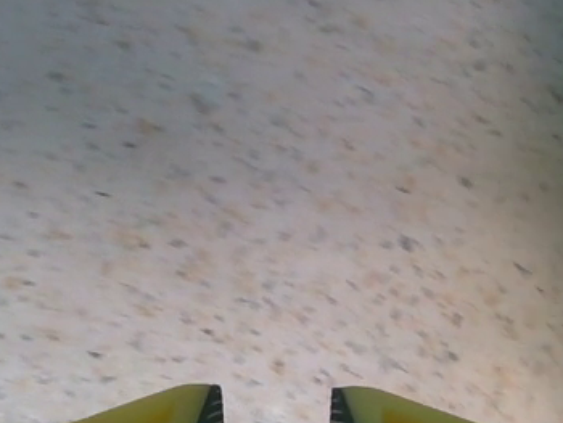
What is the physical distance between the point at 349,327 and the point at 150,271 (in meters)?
0.061

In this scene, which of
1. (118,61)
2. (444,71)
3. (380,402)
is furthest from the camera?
(444,71)

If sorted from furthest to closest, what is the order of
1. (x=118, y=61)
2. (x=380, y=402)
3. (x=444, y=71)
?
1. (x=444, y=71)
2. (x=118, y=61)
3. (x=380, y=402)

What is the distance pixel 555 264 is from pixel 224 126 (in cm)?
11.4

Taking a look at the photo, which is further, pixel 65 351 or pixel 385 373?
pixel 385 373

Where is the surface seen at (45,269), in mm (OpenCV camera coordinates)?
(-63, 15, 167)

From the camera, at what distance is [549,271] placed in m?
0.200

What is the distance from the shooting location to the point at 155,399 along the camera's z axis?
0.273ft

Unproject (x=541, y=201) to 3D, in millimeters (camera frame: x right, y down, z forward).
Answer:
(81, -3, 197)

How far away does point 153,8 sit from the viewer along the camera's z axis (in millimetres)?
167

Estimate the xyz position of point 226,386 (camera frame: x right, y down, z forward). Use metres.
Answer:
(-0.016, 0.050, 0.181)

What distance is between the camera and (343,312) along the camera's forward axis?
7.34 inches

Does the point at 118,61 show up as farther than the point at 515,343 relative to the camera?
No

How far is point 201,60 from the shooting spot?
0.171m

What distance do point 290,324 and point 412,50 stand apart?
88mm

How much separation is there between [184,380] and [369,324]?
5.6cm

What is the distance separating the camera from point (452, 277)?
193mm

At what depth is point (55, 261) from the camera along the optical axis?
0.548ft

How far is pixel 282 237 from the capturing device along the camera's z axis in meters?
0.180

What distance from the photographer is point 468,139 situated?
0.190 meters

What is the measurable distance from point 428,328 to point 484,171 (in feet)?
0.167
